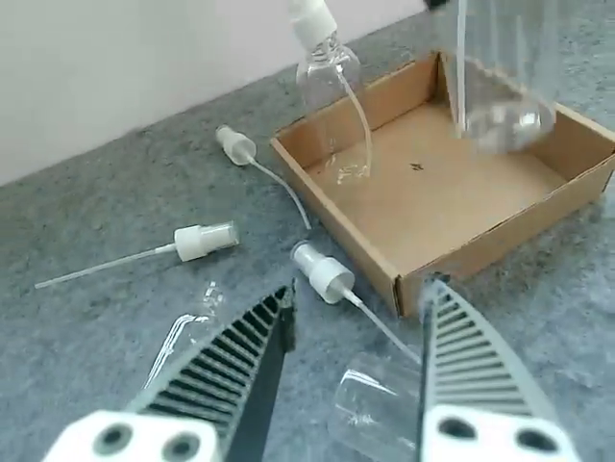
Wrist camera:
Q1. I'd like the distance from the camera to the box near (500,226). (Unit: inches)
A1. 8.6 in, roughly.

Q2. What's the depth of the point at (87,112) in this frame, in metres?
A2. Estimated at 0.408 m.

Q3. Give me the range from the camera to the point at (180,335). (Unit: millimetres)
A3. 267 mm.

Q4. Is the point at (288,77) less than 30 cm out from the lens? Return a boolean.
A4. false

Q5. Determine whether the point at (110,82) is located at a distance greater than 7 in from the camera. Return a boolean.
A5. true

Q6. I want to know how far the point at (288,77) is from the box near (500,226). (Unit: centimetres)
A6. That's roughly 28.0 cm.

